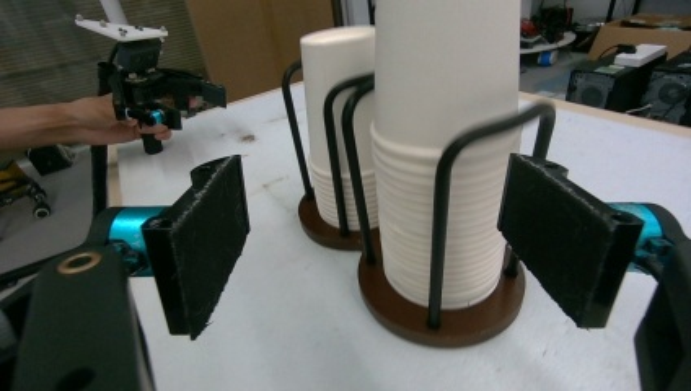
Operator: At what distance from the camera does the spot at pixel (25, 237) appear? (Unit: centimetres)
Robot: 161
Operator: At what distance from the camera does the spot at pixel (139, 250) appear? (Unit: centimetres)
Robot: 8
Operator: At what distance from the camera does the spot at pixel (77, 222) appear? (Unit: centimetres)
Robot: 165
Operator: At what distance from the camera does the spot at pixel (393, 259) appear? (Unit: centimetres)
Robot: 22
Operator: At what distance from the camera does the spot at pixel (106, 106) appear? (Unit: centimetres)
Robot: 44
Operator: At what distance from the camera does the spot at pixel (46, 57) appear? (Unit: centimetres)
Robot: 225
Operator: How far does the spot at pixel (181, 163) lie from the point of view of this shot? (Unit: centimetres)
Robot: 46
